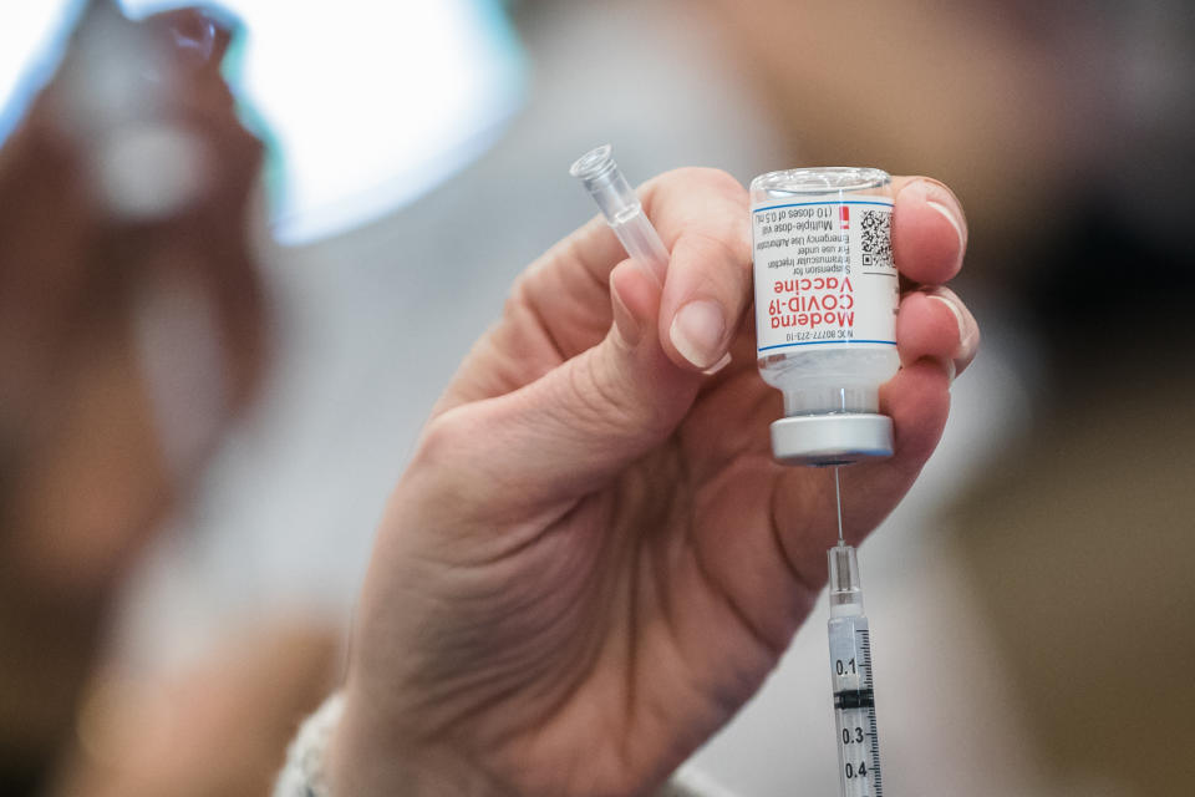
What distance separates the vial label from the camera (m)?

0.257

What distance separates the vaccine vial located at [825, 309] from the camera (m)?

0.256

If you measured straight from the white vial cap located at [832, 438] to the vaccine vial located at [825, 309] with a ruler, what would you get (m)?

0.021

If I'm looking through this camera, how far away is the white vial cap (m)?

0.259

